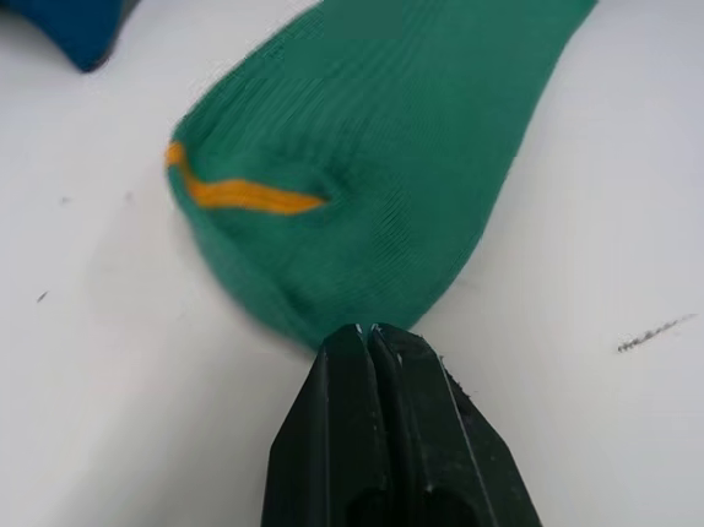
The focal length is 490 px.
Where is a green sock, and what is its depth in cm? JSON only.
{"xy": [339, 170], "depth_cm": 11.1}
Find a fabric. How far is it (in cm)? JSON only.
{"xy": [82, 25], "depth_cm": 14.9}
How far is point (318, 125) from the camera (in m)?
0.11
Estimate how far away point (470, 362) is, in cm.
10.1
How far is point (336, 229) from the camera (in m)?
0.11
